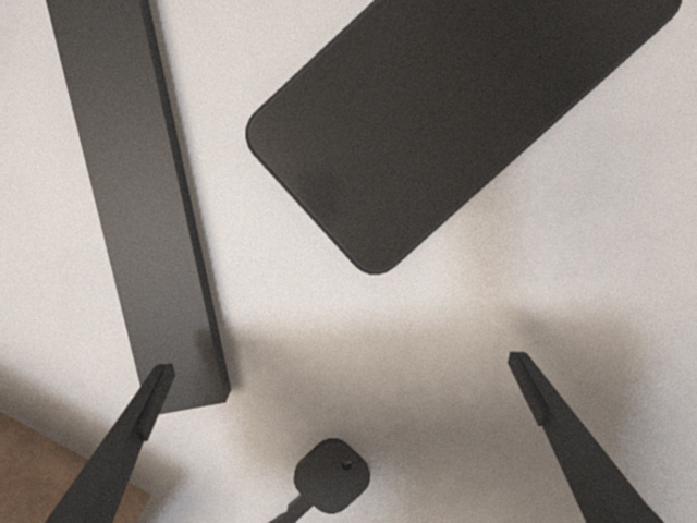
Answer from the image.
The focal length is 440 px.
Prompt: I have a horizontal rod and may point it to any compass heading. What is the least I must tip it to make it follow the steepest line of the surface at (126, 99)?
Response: 0 deg

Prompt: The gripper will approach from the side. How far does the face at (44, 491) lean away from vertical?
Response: 0 deg

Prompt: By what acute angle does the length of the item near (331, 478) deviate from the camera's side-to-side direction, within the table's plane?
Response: 43 deg

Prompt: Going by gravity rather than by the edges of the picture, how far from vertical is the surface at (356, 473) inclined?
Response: 89 deg

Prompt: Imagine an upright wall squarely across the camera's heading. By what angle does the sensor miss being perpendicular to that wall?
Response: 9 deg

